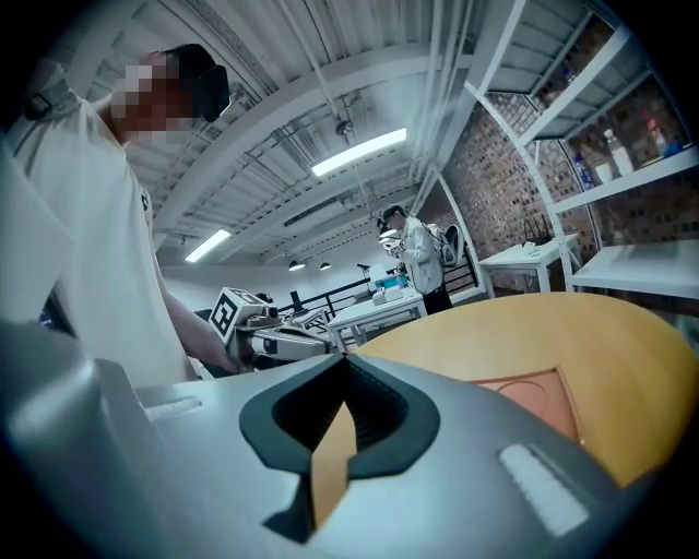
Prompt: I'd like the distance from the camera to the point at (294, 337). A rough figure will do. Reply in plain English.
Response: Its depth is about 0.2 m.

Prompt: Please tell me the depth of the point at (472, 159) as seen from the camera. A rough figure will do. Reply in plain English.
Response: The camera is 1.8 m from the point at (472, 159).

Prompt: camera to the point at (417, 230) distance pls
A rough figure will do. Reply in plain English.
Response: It's about 1.3 m away.

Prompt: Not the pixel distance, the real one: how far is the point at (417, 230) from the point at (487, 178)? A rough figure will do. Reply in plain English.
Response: Straight line: 1.7 m.

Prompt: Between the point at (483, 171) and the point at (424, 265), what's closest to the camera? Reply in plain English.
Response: That would be the point at (424, 265).

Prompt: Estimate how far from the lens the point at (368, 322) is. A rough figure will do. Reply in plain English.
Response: Maybe 1.3 m.

